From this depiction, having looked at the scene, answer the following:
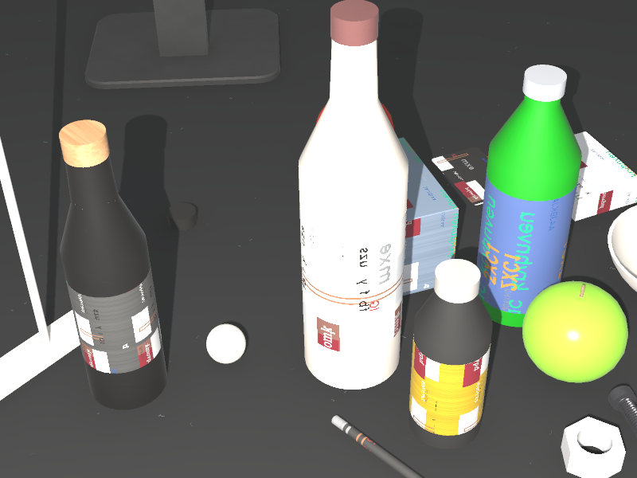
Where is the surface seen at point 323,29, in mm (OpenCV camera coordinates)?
(6, -253, 1266)

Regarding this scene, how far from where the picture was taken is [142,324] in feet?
2.47

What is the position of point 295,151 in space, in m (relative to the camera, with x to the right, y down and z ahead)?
(-0.023, -0.089, 1.062)

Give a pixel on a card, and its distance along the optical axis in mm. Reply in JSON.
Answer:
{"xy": [466, 172], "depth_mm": 1028}

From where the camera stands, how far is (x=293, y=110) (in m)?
1.12

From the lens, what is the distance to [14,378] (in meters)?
0.81

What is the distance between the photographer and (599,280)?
0.90 meters

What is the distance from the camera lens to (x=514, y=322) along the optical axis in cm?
85.5

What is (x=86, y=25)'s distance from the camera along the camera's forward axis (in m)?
1.28

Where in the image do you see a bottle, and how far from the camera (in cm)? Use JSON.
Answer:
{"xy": [109, 277], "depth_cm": 71.2}

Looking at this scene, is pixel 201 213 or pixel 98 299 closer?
pixel 98 299

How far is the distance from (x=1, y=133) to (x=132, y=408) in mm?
432

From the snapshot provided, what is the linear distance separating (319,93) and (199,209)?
238 millimetres

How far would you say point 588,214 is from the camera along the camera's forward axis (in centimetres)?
96.8

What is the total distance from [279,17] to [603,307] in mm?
667

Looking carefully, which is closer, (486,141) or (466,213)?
(466,213)

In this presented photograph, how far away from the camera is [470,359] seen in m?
0.70

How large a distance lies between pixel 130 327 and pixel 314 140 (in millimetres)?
191

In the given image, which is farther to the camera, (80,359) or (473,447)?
(80,359)
